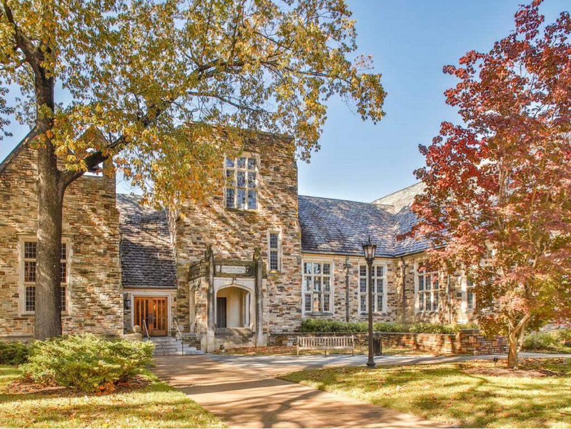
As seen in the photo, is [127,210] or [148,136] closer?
[148,136]

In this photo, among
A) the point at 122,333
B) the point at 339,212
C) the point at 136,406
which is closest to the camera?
the point at 136,406

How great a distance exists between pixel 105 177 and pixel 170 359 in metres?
7.97

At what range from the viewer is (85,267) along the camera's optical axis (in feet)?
68.6

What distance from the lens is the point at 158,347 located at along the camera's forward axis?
21844mm

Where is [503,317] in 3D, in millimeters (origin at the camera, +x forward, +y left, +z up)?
(14273, -5948, -2795)

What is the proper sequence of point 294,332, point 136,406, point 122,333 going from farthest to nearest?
point 294,332 → point 122,333 → point 136,406

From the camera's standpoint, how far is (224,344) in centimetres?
2261

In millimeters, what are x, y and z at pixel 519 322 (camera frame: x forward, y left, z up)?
(14438, -6463, -2981)

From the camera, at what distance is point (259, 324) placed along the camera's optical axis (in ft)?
76.7

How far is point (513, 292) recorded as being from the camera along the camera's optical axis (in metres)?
13.7

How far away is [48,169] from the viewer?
46.3ft

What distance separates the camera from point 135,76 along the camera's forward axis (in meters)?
13.8

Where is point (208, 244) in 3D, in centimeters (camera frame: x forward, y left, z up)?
(2528, 374, -147)

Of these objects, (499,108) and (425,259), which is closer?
(499,108)

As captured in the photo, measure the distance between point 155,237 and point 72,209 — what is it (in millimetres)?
5638

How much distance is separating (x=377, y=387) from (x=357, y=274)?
18.6 meters

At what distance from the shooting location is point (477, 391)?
10.8m

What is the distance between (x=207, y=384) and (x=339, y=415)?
178 inches

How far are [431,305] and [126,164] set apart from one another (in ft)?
63.2

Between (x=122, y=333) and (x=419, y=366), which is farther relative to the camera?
(x=122, y=333)

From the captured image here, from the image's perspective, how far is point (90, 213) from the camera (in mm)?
21312

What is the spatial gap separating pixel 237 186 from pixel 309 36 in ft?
43.2
